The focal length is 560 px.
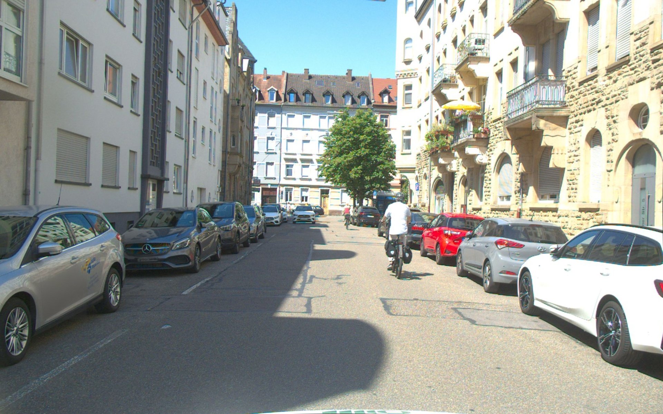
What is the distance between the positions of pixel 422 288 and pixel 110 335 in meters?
5.96

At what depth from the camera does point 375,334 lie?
6649 mm

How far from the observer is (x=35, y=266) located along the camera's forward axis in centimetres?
579

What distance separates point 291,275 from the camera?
12.1m

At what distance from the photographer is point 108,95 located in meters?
19.2

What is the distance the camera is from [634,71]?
13925 mm

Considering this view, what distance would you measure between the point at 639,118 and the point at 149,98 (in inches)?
700

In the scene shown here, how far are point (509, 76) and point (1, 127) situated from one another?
60.3ft

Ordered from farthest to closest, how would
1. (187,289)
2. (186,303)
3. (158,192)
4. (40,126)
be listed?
(158,192)
(40,126)
(187,289)
(186,303)

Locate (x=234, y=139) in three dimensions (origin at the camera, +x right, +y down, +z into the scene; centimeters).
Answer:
(-890, -529, 4832)

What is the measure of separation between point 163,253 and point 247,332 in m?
5.62

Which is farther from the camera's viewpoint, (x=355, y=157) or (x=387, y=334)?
(x=355, y=157)

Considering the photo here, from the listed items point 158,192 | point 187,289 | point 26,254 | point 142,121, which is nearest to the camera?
point 26,254

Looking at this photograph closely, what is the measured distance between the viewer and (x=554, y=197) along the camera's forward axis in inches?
747

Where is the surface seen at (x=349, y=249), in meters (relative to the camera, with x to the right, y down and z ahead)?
(0.46, 1.54, 19.52)

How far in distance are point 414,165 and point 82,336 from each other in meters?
38.7

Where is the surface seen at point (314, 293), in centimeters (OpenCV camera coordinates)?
(-41, 152, 988)

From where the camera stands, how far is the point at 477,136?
83.1ft

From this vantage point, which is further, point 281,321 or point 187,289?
point 187,289

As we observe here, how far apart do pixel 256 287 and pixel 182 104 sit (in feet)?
70.4

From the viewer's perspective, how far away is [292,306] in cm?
856

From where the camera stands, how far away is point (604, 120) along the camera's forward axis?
50.2ft

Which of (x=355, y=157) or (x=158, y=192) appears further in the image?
(x=355, y=157)
